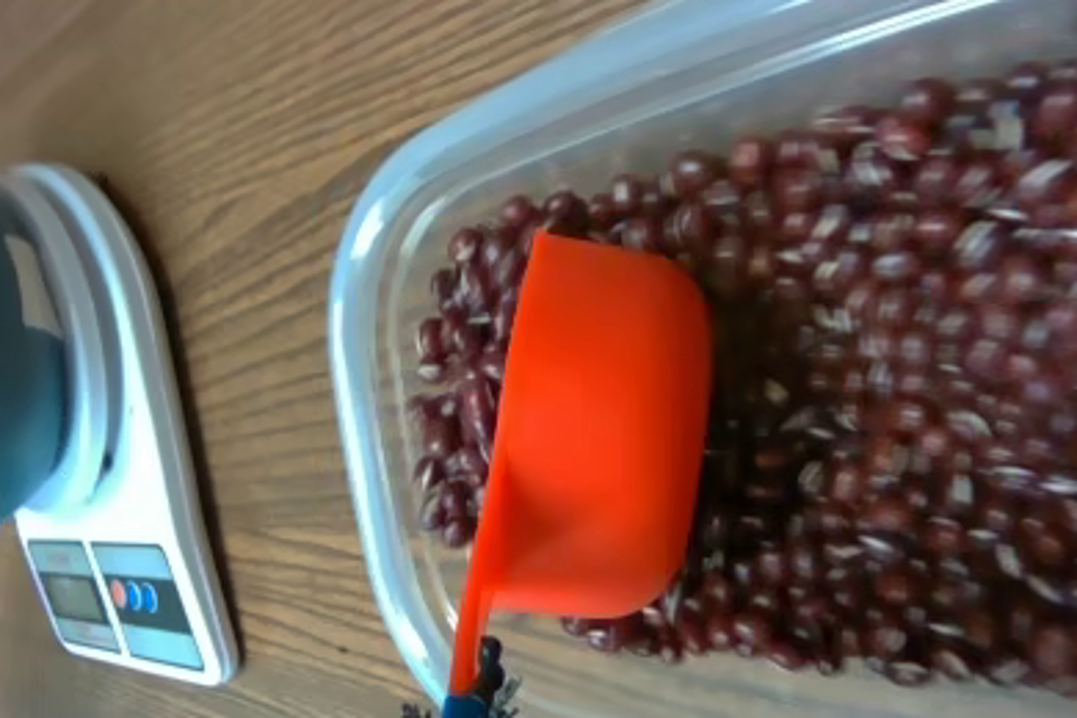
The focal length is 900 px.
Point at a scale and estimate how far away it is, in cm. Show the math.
Location: (111, 531)
Edges: (31, 163), (145, 670)
Apparent span = √((145 − 31)² + (670 − 163)²) = 520 px
True span ≈ 21.6 cm
Depth = focal length × true span / apparent span = 900 × 21.6 / 520 = 37.4 cm
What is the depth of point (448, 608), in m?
0.178
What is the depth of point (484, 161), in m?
0.150
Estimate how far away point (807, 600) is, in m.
0.158
